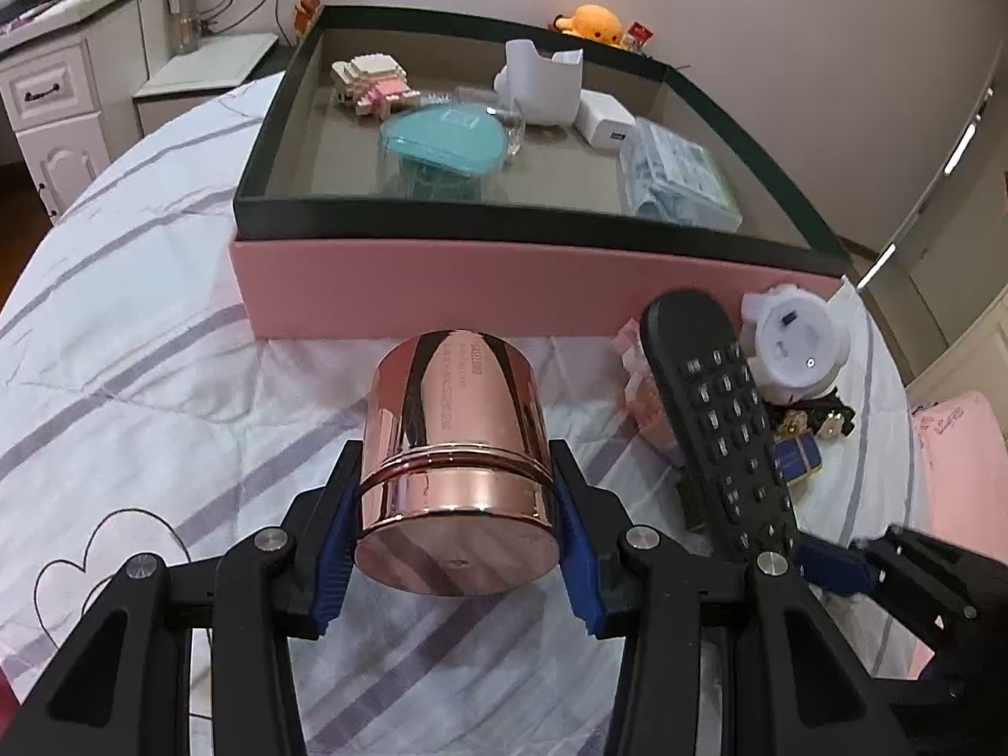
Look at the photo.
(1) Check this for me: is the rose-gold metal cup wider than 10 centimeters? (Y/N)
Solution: N
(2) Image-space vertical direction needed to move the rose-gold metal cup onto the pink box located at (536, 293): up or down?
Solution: Up
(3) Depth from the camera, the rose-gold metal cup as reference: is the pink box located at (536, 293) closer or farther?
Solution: Farther
